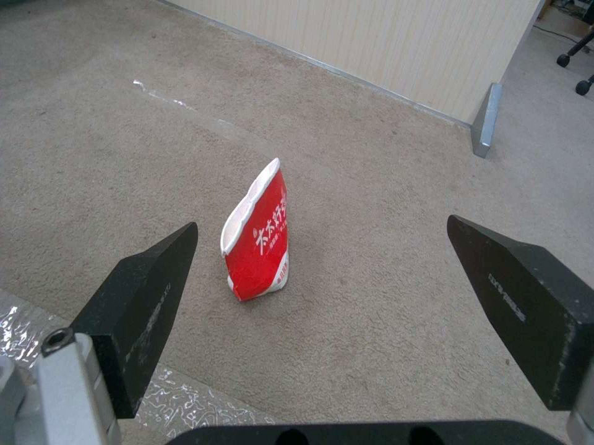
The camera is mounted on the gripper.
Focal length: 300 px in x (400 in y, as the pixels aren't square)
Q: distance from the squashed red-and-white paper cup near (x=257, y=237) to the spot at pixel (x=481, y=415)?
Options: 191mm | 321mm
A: 321mm
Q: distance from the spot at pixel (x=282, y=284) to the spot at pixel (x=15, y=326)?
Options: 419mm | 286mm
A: 286mm
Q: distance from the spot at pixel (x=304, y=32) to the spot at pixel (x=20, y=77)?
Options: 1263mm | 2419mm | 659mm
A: 659mm
